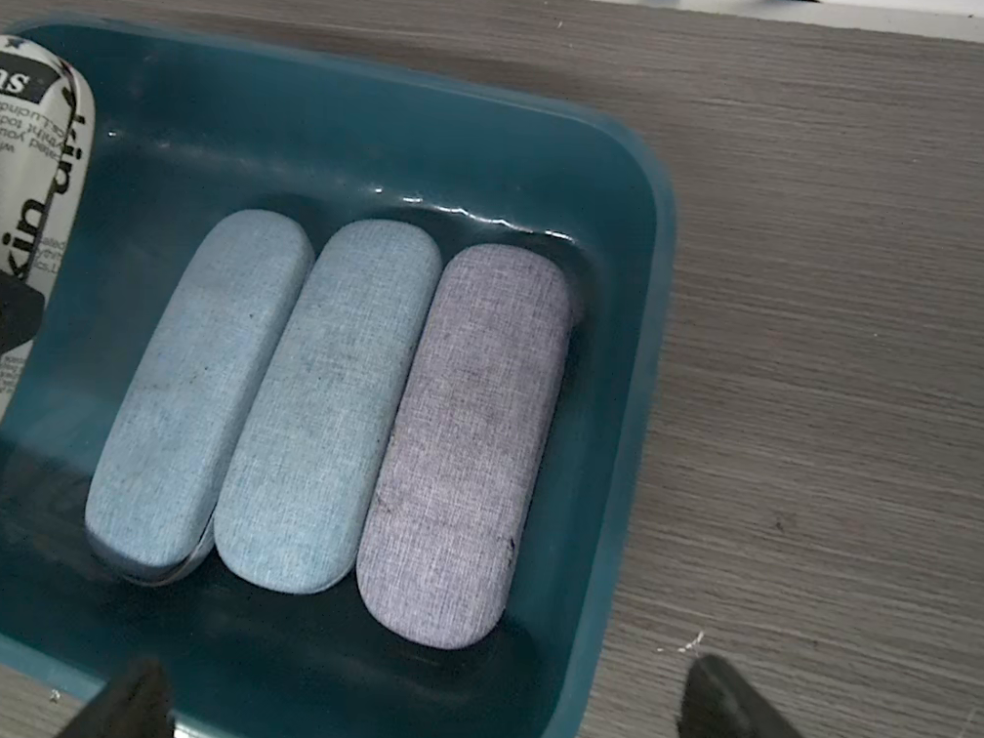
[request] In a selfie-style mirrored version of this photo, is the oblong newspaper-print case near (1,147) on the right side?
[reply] Yes
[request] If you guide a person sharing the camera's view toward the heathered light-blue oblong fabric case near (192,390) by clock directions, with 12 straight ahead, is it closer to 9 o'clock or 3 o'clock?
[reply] 9 o'clock
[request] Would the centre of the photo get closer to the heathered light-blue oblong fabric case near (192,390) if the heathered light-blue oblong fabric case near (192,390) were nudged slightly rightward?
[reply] Yes
